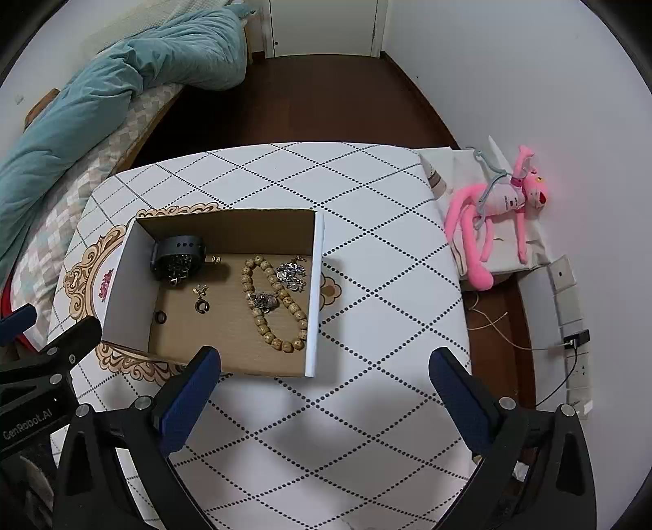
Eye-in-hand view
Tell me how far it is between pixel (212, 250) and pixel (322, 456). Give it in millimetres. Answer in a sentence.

Going straight from pixel (212, 250) to pixel (322, 456) covers 222 mm.

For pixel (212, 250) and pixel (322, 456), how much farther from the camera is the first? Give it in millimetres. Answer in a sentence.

Behind pixel (322, 456), at a greater camera distance, sits pixel (212, 250), by 60 mm.

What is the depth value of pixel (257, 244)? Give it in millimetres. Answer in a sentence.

From where the picture was taken, pixel (257, 244) is about 227 mm away.

